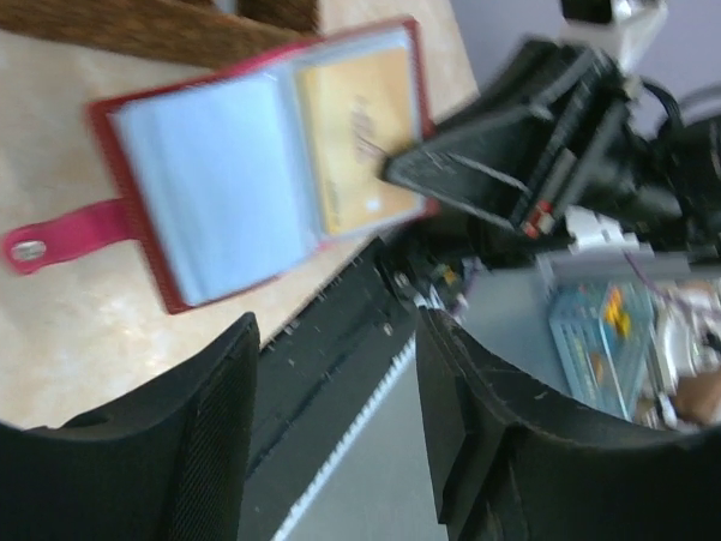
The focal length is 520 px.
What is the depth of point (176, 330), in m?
0.347
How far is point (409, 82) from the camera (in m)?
0.250
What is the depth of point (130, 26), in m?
0.290
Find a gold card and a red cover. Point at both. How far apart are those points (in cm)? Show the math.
Gold card: at (360, 112), depth ≈ 24.3 cm
Red cover: at (84, 229), depth ≈ 22.2 cm
Gap across the image ≈ 13.2 cm
Depth gap = 24.3 − 22.2 = 2.1 cm
Total distance = √(gap across the image² + depth gap²) = √(13.2² + 2.1²) = 13.4 cm
